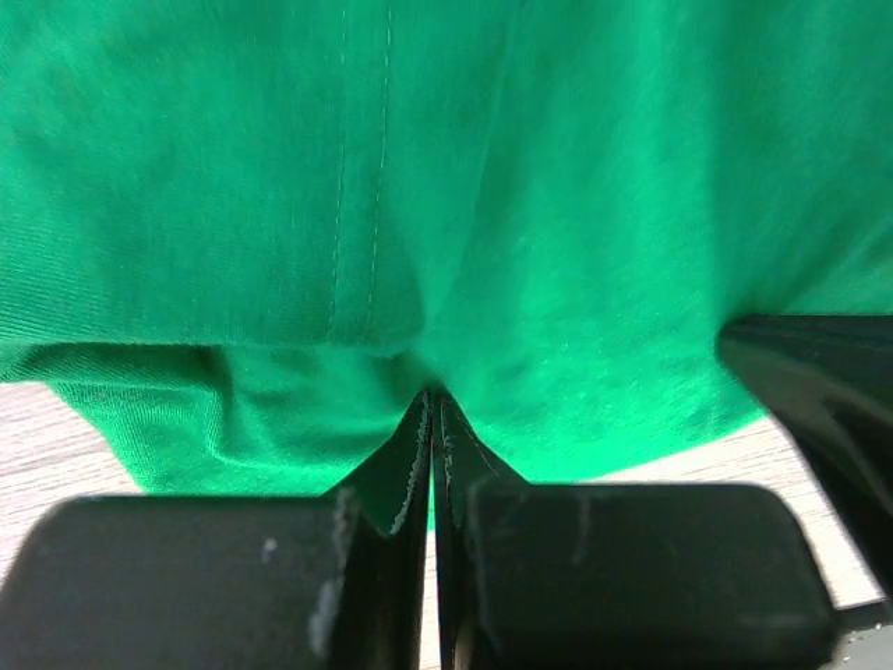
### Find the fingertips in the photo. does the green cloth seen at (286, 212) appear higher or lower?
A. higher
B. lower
A

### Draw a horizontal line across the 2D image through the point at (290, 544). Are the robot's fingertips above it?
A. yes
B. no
A

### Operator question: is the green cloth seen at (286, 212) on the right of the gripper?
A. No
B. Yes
A

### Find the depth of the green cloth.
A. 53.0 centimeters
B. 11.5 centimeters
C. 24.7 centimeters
B

